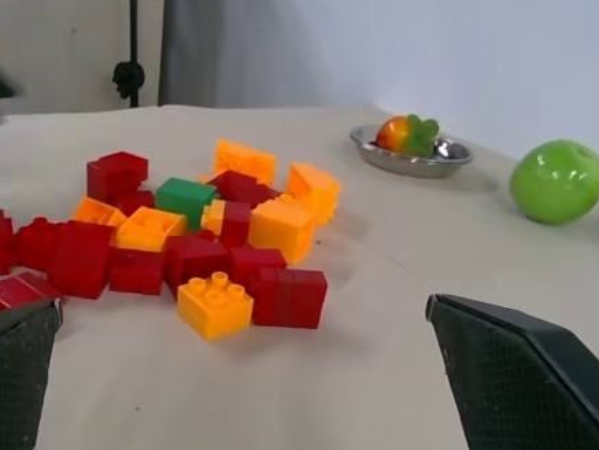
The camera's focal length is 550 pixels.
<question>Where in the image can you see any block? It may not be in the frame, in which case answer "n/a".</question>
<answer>(185, 200)</answer>
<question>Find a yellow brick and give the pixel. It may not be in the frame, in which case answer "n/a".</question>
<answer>(213, 306)</answer>
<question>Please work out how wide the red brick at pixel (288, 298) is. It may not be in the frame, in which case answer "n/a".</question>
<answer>0.041 m wide.</answer>
